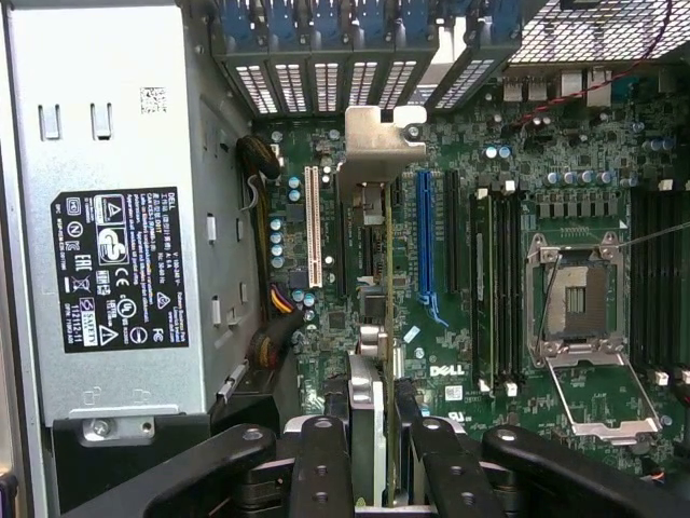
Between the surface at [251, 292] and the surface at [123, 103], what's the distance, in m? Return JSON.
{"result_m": 0.149}
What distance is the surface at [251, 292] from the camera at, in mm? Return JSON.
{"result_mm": 285}
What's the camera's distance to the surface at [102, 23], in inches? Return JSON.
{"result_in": 6.4}
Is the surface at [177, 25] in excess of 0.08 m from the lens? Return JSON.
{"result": true}
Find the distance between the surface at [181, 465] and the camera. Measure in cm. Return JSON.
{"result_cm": 9.0}
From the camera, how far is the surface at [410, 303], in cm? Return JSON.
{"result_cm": 31.8}
